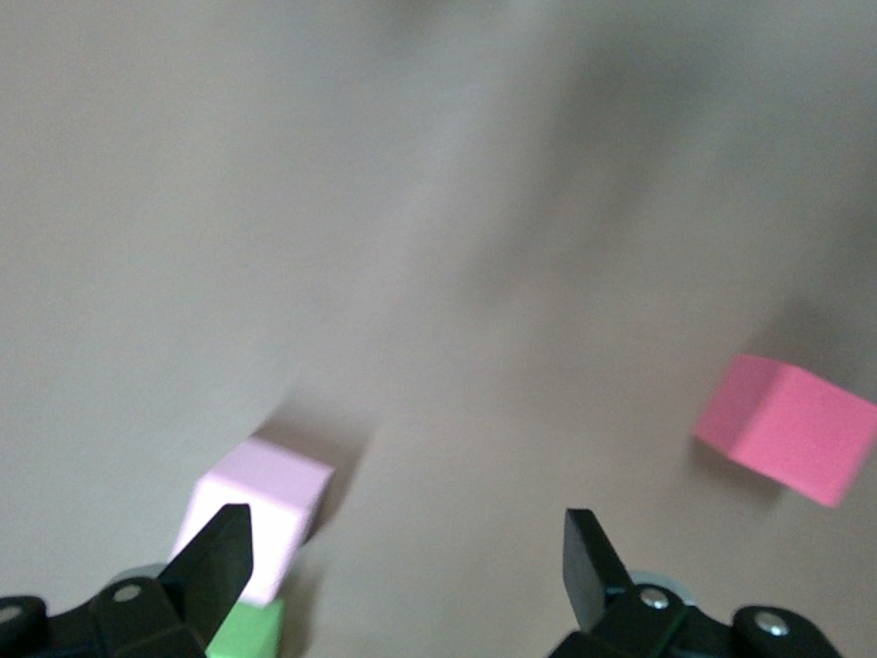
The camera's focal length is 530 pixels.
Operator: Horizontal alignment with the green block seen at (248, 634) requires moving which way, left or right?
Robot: Left.
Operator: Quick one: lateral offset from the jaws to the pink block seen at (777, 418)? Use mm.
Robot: Right 194 mm.
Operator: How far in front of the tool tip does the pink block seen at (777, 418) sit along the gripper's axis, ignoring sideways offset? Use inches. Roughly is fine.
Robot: 5 in.
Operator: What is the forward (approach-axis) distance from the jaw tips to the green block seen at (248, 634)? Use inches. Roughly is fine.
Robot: 6 in.
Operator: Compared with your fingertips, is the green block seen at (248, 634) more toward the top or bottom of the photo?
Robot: Bottom.
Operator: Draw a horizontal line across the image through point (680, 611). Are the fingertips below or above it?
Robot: Above.
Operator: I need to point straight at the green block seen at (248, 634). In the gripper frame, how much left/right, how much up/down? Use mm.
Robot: Left 110 mm and down 137 mm.
